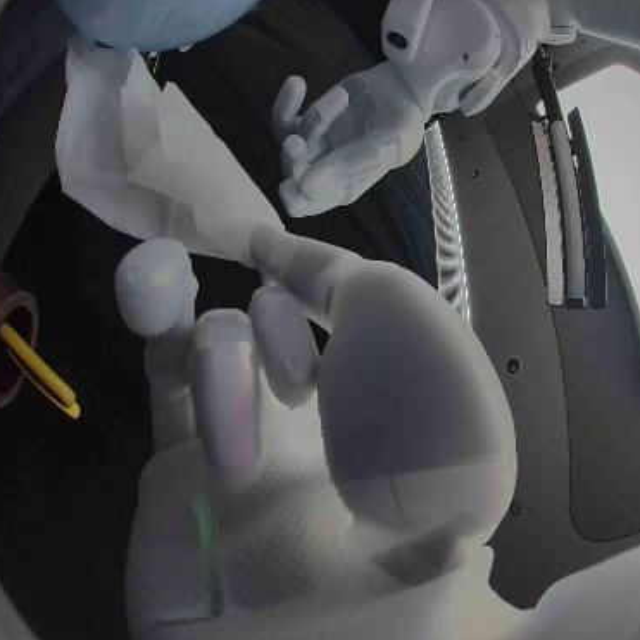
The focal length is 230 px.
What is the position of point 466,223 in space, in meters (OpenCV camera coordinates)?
(1.195, -0.617, 1.594)

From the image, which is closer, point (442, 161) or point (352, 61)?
point (352, 61)

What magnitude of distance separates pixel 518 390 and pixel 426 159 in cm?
203.0

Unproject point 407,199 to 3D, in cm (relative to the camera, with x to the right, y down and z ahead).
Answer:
(63.0, -68.8, 149.7)

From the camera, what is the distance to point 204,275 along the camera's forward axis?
1.828ft

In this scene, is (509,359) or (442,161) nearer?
(509,359)

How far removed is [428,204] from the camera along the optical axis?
5.954 feet

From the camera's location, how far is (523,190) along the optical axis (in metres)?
1.215

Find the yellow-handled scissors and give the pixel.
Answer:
(43, 373)

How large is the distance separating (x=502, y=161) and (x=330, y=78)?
1.523 metres

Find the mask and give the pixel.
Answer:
(163,161)

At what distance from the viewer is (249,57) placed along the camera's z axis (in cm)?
75.0

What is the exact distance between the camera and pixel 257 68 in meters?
0.772

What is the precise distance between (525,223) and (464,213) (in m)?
0.537

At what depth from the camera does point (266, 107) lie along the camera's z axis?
77.8 cm

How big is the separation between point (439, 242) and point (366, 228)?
1014mm

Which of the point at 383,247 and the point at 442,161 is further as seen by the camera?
the point at 442,161

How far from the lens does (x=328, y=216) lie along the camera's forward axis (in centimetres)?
90.1

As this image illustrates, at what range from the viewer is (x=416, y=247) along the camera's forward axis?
1.467 metres
